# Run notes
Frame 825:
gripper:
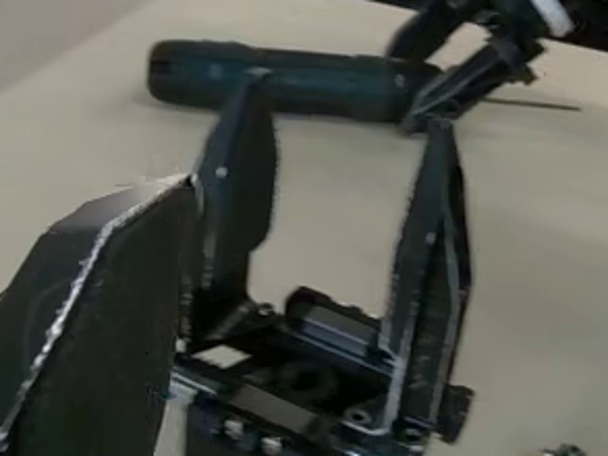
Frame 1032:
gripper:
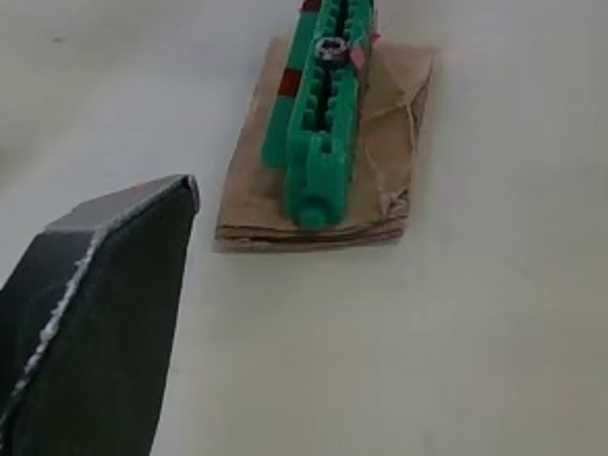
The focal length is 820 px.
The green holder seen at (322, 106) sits 122 mm from the camera.
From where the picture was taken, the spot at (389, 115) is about 132 mm away.
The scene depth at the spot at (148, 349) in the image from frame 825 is 87 mm.
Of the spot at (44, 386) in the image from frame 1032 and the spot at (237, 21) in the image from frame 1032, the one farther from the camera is the spot at (237, 21) in the image from frame 1032.
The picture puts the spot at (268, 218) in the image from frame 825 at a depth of 216 mm.
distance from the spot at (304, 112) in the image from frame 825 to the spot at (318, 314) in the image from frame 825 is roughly 251 mm
